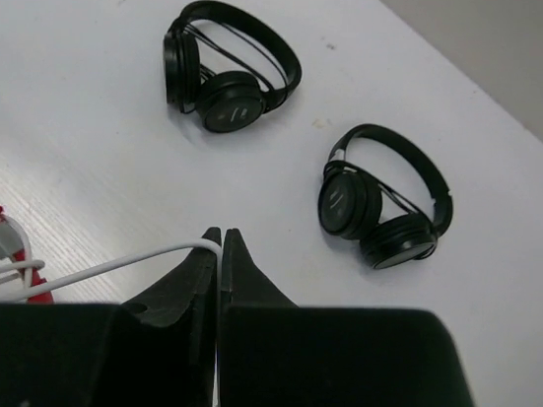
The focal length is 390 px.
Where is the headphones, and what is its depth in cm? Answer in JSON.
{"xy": [231, 101], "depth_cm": 36.1}
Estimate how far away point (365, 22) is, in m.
0.545
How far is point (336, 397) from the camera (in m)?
0.029
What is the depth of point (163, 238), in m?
0.355
